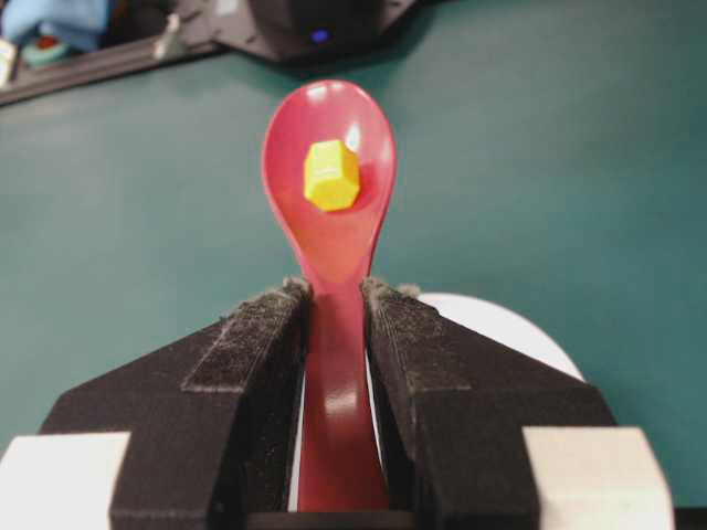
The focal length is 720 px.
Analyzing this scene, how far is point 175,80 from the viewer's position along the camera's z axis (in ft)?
2.112

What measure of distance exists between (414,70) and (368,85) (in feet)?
0.133

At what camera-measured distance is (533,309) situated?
0.435 meters

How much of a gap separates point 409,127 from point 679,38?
8.79 inches

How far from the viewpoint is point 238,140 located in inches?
22.78

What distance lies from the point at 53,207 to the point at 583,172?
0.405 metres

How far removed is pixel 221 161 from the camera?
0.567 meters

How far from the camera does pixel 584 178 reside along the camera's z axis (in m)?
0.489

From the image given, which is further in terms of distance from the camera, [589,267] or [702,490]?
[589,267]

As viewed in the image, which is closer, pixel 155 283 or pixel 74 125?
pixel 155 283

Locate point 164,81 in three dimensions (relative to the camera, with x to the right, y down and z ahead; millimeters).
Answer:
(-167, -175, 647)

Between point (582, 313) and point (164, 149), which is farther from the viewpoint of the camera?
point (164, 149)

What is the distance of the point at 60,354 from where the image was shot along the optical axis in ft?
1.577

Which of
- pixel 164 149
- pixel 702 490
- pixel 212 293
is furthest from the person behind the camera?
pixel 164 149

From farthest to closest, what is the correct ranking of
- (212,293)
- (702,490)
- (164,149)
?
(164,149) > (212,293) > (702,490)

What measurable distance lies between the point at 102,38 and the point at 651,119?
0.519 metres

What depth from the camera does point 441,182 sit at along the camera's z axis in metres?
0.512

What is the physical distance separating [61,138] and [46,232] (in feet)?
0.365

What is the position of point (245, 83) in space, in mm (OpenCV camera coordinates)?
(-89, -166, 622)

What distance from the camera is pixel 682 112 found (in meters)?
0.511

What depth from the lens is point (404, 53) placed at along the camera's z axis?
0.607 metres

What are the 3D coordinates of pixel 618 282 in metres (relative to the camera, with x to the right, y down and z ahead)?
(0.163, 0.004, 0.435)

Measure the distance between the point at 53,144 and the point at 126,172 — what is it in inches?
3.60
